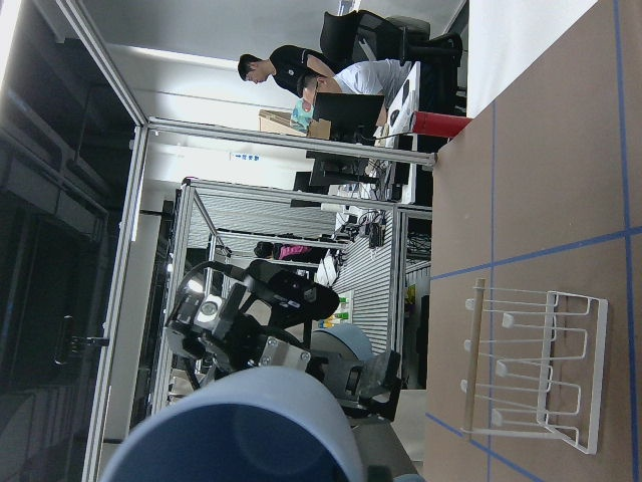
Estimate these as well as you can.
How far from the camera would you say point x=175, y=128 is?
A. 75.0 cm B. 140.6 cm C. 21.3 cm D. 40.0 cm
B
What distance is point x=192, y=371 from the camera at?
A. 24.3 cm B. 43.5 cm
B
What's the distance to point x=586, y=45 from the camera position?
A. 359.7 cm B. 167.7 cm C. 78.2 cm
C
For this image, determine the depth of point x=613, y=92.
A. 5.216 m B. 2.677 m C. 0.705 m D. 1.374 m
C
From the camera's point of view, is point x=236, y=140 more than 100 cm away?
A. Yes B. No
A
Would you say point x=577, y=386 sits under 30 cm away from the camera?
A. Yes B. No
B
